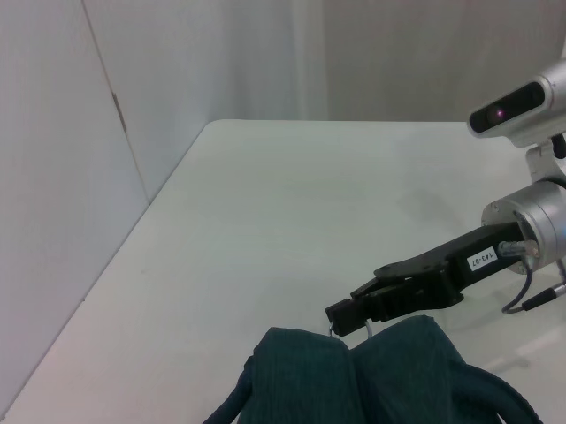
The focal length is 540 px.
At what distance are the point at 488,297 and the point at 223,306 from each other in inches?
9.69

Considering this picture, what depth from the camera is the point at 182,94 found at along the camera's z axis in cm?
70.3

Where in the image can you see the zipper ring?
(369, 329)

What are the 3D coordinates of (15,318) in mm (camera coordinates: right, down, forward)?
(-215, 85, 446)

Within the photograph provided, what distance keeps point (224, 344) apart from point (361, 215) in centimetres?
21.8

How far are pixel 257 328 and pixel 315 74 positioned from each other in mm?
1032

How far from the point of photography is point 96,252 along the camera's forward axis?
54.9cm

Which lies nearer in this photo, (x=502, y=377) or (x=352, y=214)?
(x=502, y=377)

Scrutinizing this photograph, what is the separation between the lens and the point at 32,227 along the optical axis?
17.86 inches

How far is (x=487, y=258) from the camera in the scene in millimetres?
391

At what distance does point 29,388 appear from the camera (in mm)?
459

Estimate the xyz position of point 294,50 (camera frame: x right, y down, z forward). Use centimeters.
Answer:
(3.6, -36.4, 119.8)

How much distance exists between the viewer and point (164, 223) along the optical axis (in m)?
0.615

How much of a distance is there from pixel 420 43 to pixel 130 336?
100.8cm

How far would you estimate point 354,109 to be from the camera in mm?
1410

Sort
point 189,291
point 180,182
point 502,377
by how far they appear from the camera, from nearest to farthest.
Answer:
point 502,377
point 189,291
point 180,182

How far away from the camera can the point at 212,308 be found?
514 millimetres

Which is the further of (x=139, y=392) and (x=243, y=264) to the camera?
(x=243, y=264)
